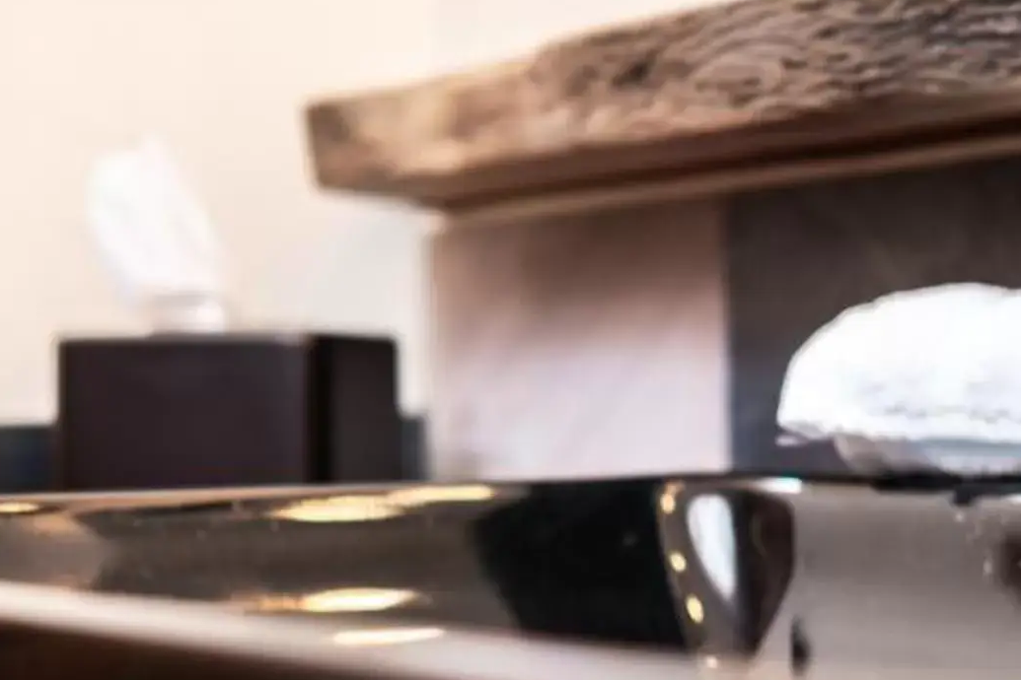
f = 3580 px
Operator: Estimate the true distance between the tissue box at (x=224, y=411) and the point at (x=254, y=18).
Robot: 0.8 feet
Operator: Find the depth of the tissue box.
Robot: 4.5 feet
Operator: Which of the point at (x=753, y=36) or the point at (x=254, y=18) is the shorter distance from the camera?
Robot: the point at (x=753, y=36)
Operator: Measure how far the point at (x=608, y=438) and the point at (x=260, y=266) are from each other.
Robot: 0.7 feet
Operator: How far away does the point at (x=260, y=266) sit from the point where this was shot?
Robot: 5.1 feet
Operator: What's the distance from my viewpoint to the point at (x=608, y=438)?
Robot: 4.7 feet
